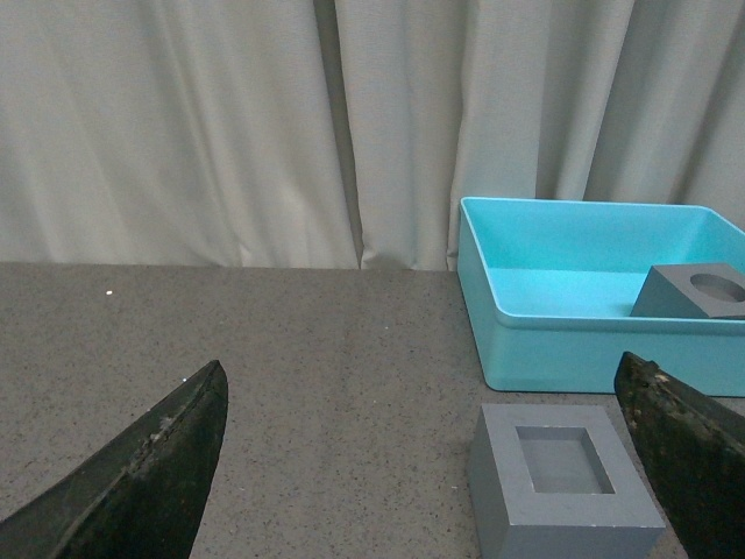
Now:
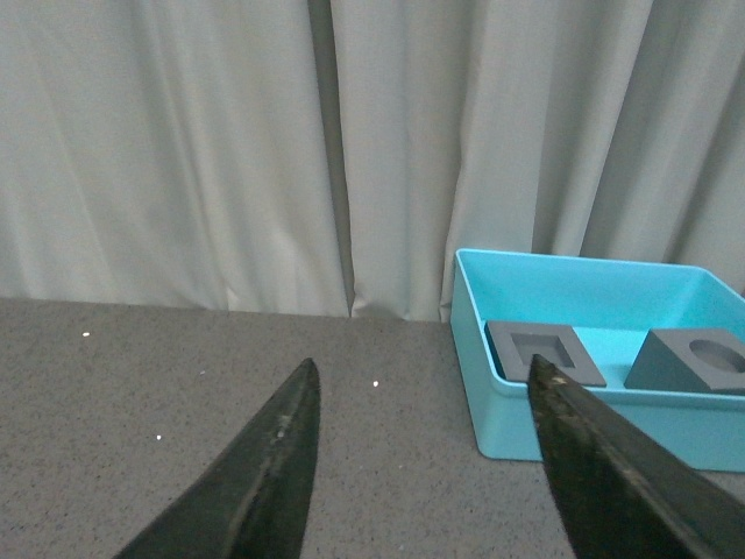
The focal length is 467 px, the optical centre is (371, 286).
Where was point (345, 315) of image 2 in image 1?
[354, 266]
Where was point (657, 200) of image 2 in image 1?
[660, 140]
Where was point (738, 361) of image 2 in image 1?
[738, 292]
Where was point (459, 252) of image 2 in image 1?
[463, 200]
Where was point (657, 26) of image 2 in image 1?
out of view
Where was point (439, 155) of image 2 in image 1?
[441, 103]
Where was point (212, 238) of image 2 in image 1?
[223, 195]
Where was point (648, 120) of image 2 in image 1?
[651, 57]
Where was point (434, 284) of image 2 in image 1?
[441, 234]
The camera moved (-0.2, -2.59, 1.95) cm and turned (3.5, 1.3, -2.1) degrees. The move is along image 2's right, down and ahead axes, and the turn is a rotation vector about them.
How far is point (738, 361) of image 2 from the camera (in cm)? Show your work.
Same point in image 1: (738, 292)
Lens distortion: small
With the camera's turn undone = (738, 292) rotated by (-3.5, -1.3, 2.1) degrees = (721, 333)
Parallax in y = 333 - 361 = -28 px
Pixels from centre = 333 - 286 = 47 px
Depth = (focal length × move down - pixels from centre × move ahead) / parallax = (467 × (-2.59) - 47 × 1.95) / (-28) = (-1209.53 - 91.65) / (-28) = -1301.18 / (-28) = 46.5 cm
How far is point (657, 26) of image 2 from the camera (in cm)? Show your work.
Same point in image 1: out of view, so can't triangulate
Depth by eye ≈ 47.5 cm
